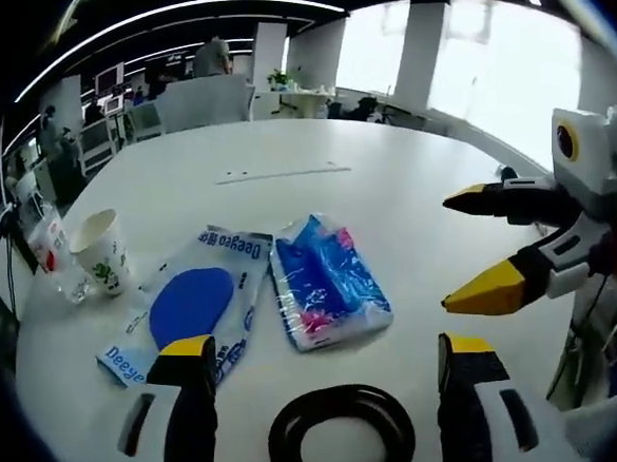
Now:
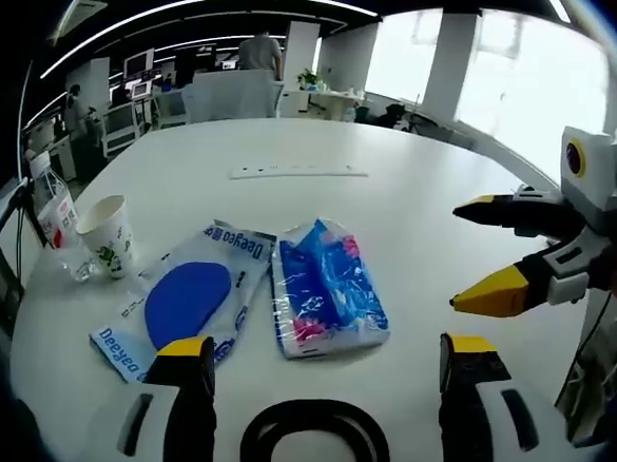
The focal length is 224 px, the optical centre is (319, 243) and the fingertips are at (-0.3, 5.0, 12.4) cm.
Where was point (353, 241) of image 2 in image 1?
[346, 232]
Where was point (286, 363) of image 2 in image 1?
[300, 356]
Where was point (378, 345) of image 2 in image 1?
[384, 328]
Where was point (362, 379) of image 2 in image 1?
[374, 362]
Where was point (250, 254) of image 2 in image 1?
[249, 255]
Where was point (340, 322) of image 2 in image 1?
[347, 309]
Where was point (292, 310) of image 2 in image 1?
[298, 305]
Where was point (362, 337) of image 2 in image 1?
[370, 321]
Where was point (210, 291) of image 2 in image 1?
[214, 296]
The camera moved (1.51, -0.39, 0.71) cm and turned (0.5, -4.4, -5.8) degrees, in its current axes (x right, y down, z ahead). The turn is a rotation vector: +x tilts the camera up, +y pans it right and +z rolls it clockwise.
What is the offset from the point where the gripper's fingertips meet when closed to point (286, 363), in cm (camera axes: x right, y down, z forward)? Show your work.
Same point in image 1: (300, 356)
Lens distortion: significant, but it mostly cancels in the depth
Corrected for the turn = (300, 356) rotated by (-0.5, 4.4, 5.8) degrees = (306, 356)
Parallax in x = 306 - 286 = 20 px
Pixels from centre = 306 - 319 = -13 px
Depth = (focal length * move right - pixels from centre * move ahead) / parallax = (224 * 1.51 - (-13) * 0.71) / 20 = (338.24 - (-9.23)) / 20 = 347.47 / 20 = 17.4 cm
Right of the camera ~ -2.9 cm
Down from the camera ~ 10.4 cm
Offset = (right, down, depth) - fingertips = (-2.9, 10.4, 17.4) - (-0.3, 5.0, 12.4) = (-2.6, 5.4, 5.0) cm
Would closing now pinch that exact spot? no
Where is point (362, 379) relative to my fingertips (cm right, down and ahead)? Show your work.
Same point in image 1: (374, 362)
Lens distortion: significant, but it mostly cancels in the depth
Corrected for the turn = (374, 362) rotated by (-0.5, 4.4, 5.8) degrees = (380, 373)
Parallax in x = 380 - 362 = 18 px
Pixels from centre = 380 - 319 = 61 px
Depth = (focal length * move right - pixels from centre * move ahead) / parallax = (224 * 1.51 - 61 * 0.71) / 18 = (338.24 - 43.31) / 18 = 294.93 / 18 = 16.4 cm
Right of the camera ~ 3.6 cm
Down from the camera ~ 11.6 cm
Offset = (right, down, depth) - fingertips = (3.6, 11.6, 16.4) - (-0.3, 5.0, 12.4) = (3.9, 6.6, 4.0) cm
Would closing now pinch that exact spot? no
